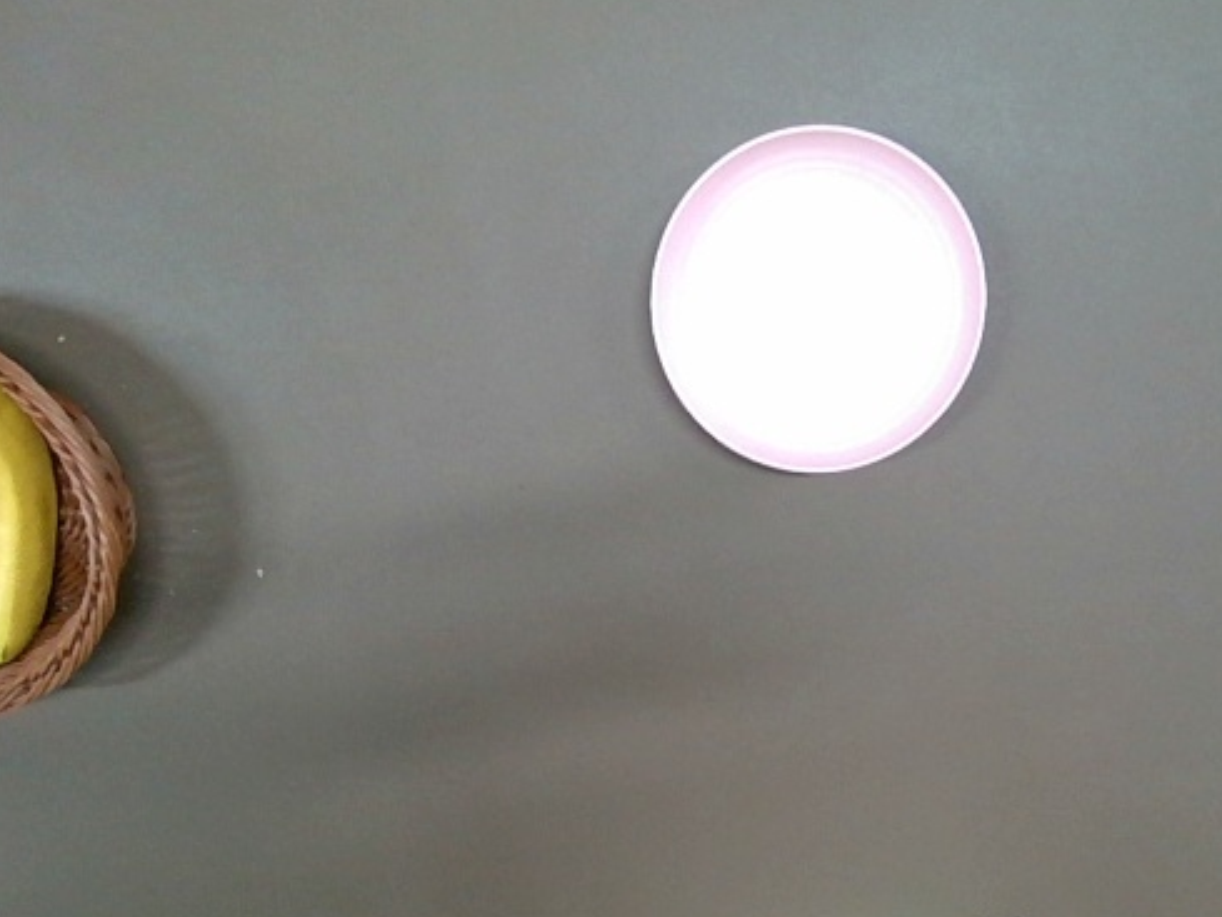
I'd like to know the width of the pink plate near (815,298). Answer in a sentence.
I'd estimate 20 centimeters.
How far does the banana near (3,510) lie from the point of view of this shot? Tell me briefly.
Estimated at 56 centimeters.
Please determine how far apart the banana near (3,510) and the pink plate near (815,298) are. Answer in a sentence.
The distance is about 49 centimeters.
